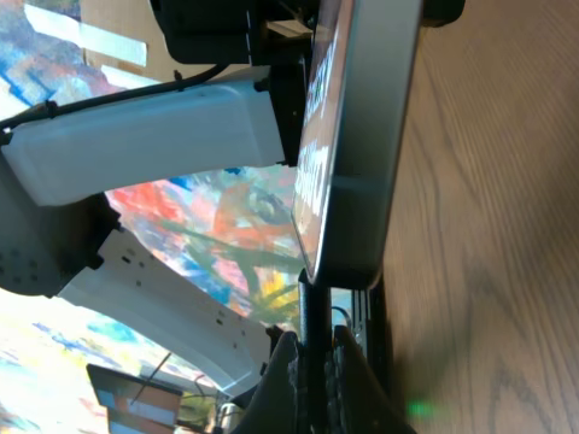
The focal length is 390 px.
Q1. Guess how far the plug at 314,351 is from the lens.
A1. I'd estimate 84mm.

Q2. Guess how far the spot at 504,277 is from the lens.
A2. I'd estimate 318mm.

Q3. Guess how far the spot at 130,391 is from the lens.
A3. I'd estimate 1731mm.

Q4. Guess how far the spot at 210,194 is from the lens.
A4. I'd estimate 1049mm.

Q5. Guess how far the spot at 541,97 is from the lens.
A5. I'd estimate 337mm.

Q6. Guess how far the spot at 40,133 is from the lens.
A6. I'd estimate 264mm.

